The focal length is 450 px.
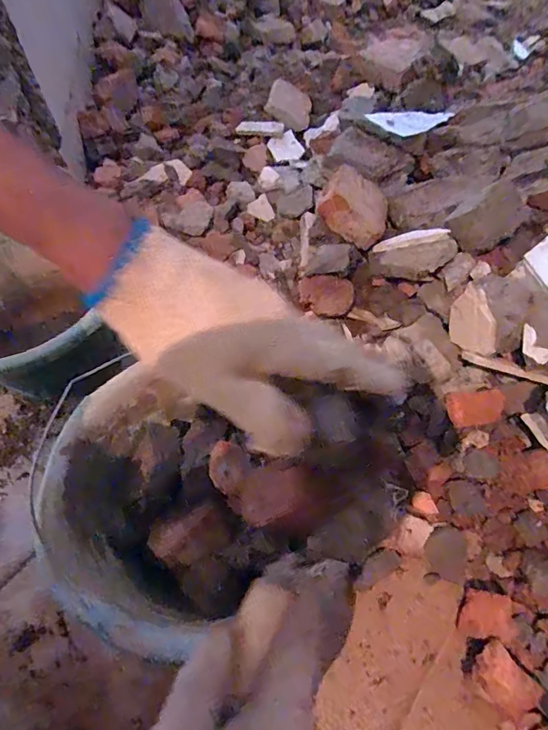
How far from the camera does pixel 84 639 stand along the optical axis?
47.2cm

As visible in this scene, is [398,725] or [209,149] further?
[209,149]

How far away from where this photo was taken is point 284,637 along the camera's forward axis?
0.26m

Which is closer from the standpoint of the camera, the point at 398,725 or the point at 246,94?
the point at 398,725

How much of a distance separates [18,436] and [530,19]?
1.33 m

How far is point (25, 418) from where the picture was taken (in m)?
0.59

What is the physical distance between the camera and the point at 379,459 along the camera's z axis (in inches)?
21.87

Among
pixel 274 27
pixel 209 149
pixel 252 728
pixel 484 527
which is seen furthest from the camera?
pixel 274 27

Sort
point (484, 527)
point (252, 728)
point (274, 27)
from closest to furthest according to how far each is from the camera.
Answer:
point (252, 728)
point (484, 527)
point (274, 27)

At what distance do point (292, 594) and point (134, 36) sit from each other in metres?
1.06

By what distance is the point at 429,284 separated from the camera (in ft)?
1.89

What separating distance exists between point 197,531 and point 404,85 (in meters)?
0.81

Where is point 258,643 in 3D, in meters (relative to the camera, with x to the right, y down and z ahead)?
(-0.009, 0.158, 0.256)

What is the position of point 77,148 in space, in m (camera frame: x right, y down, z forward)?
(-0.315, -0.346, 0.720)

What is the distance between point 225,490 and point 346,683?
9.29 inches

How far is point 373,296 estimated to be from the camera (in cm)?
59.7

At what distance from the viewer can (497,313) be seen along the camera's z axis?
0.47 m

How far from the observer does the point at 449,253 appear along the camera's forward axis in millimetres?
514

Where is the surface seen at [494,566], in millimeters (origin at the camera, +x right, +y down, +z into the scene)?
(237, 217, 485)

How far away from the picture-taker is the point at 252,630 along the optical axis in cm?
26.1

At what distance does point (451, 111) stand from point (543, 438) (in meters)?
0.54

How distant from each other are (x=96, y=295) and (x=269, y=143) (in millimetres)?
648

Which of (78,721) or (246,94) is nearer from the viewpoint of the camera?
(78,721)
